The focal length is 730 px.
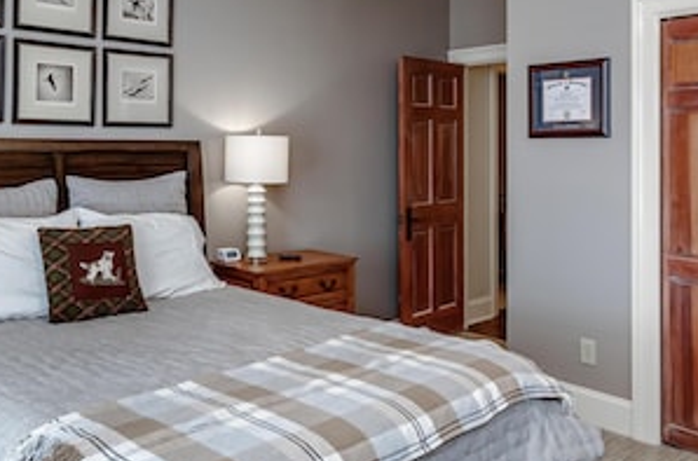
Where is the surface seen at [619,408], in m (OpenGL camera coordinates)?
(1.33, -0.86, -3.78)

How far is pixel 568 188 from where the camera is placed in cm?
385

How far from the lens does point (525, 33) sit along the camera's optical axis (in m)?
3.95

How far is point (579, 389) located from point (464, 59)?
8.44 feet

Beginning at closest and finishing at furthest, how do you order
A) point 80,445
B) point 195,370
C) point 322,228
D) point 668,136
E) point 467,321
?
point 80,445 < point 195,370 < point 668,136 < point 322,228 < point 467,321

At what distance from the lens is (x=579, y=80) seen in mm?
3725

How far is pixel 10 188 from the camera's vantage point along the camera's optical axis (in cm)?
311

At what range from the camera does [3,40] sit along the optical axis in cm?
316

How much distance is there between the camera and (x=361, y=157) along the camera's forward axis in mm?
4884

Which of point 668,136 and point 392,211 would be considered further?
point 392,211

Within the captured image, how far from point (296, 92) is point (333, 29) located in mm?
536

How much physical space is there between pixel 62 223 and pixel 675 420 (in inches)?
116

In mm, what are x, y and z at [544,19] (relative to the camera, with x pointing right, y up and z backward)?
(1038, 1134, -3862)

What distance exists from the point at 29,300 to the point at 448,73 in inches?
134

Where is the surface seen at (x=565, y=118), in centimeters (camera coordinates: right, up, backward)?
(111, 59, -379)

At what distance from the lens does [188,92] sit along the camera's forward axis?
12.8 feet

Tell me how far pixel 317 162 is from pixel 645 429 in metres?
2.32

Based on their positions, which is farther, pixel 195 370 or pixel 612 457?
pixel 612 457

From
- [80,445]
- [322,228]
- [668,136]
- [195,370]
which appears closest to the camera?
[80,445]

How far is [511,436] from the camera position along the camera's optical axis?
2101 mm

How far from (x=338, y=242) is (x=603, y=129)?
1814 mm

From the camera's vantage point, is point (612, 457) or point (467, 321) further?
point (467, 321)

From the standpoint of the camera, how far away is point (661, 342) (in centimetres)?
361
